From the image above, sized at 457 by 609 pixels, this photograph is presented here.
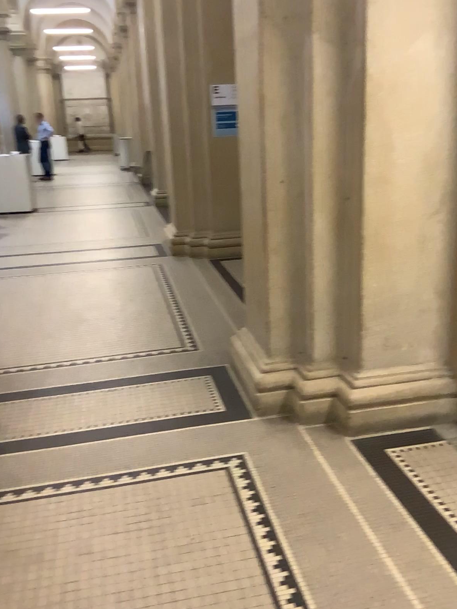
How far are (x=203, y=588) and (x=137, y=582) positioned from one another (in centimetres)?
23

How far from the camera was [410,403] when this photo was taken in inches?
116

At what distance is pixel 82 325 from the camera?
4613 mm

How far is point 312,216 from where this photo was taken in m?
2.86

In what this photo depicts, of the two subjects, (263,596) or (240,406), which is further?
(240,406)

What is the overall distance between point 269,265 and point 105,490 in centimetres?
128

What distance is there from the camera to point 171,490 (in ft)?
8.48

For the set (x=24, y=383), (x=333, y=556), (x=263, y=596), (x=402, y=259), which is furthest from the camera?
(x=24, y=383)

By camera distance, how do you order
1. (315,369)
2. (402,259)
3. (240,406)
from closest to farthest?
(402,259), (315,369), (240,406)

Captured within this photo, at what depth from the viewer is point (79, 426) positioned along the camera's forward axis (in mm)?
3154

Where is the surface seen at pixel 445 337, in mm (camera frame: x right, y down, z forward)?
(1055, 161, 2978)

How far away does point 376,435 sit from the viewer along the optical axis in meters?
2.92

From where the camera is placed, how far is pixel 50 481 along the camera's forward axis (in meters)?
2.69

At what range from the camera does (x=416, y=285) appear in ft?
9.44

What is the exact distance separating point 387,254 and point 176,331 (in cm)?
200

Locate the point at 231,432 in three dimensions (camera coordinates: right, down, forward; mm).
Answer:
(17, 626, 3015)

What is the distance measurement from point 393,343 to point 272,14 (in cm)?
161

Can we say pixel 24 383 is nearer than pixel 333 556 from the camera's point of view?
No

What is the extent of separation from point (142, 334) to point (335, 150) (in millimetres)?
2184

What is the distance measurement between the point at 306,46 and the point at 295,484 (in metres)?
1.89

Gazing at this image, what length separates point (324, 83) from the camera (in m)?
2.68

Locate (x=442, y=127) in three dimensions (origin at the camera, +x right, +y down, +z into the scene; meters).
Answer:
(0.94, -0.78, 2.68)

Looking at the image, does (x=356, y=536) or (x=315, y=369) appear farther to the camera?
(x=315, y=369)
